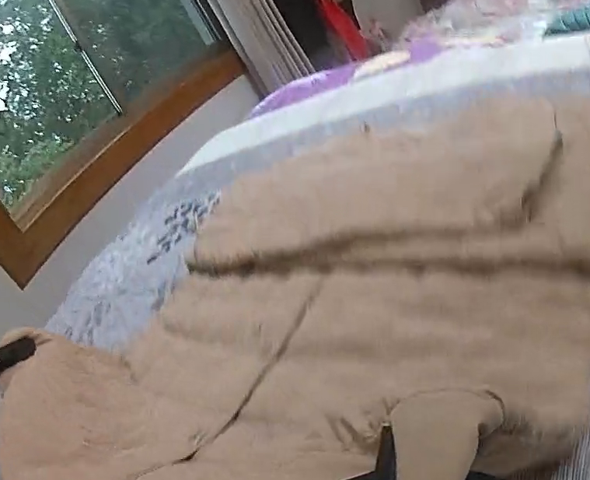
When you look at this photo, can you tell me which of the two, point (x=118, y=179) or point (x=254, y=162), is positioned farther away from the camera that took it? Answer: Point (x=118, y=179).
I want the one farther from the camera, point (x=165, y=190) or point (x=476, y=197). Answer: Point (x=165, y=190).
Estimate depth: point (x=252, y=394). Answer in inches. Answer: 12.5 inches.
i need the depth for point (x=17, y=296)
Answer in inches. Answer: 55.7 inches.
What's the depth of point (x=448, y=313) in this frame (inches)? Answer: 11.2 inches.
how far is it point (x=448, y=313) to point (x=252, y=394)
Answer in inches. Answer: 5.7 inches.
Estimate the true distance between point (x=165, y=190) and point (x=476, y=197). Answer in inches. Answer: 33.6 inches.
